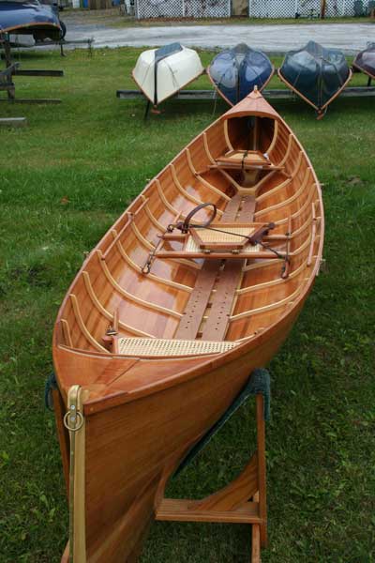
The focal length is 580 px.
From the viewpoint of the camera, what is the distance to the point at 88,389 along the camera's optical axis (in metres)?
2.21

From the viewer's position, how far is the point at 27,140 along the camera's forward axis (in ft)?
32.6

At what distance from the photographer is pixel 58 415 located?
104 inches

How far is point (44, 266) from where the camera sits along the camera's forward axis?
5586 mm

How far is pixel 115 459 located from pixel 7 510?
1.29 m

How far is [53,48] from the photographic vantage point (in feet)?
68.8

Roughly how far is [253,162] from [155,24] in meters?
23.8

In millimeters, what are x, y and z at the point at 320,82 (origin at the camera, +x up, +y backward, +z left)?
(3635, -10547, -2420)

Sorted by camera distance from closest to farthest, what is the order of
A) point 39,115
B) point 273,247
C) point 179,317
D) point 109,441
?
point 109,441, point 179,317, point 273,247, point 39,115

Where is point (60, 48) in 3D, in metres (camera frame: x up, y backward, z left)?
(8.20, -20.34, 4.47)

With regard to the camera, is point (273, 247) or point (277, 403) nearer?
point (277, 403)

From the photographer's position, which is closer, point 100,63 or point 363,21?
point 100,63

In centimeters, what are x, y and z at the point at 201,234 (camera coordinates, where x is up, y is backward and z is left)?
(37, -456, -11)

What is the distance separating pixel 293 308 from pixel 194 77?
9038mm

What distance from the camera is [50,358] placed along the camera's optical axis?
4.36 metres

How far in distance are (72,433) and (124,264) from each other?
7.29 ft

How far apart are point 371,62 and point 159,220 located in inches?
322

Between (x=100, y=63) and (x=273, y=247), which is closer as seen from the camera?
(x=273, y=247)

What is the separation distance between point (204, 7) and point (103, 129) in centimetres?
2226

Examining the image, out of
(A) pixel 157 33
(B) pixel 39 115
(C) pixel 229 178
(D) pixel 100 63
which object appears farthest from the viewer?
(A) pixel 157 33

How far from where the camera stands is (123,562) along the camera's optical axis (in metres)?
2.55

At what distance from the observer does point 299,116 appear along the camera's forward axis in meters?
11.0

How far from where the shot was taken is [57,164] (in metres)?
8.62
